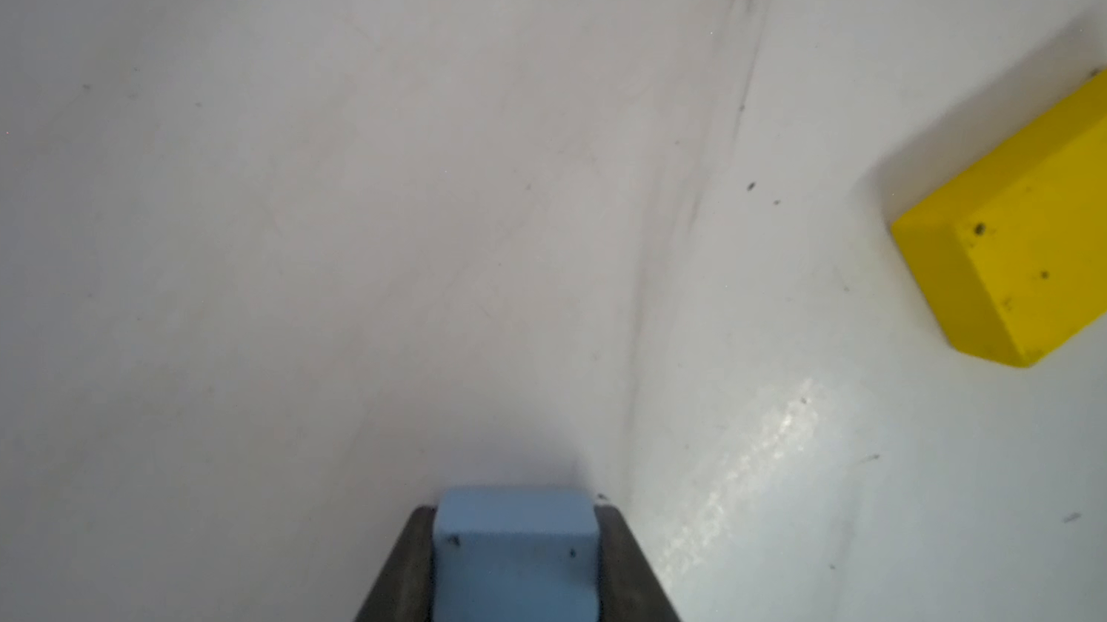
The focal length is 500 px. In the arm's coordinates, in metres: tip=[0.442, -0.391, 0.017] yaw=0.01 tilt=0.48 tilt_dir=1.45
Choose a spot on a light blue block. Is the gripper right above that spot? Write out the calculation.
Light blue block: at (514, 586)
Where the gripper would land: (516, 538)
Error right in the picture ≈ -0.001 m
Error up in the picture ≈ -0.001 m
Picture right, in the arm's axes = (cos(yaw), sin(yaw)) = (cos(0.01), sin(0.01)) = (1.000, 0.010)
Picture up, in the arm's axes = (-sin(yaw), cos(yaw)) = (-0.010, 1.000)
Move = error right × picture right + error up × picture up = -0.001 × (1.000, 0.010) + (-0.001) × (-0.010, 1.000) = (-0.001, -0.001) m
Goal = tip + move = (0.442, -0.391) + (-0.001, -0.001) = (0.441, -0.392) m
Length of the move = √((-0.001)² + (-0.001)²) = 0.001 m
Lined up (within 0.02 m)? 0.001 < 0.02, so yes
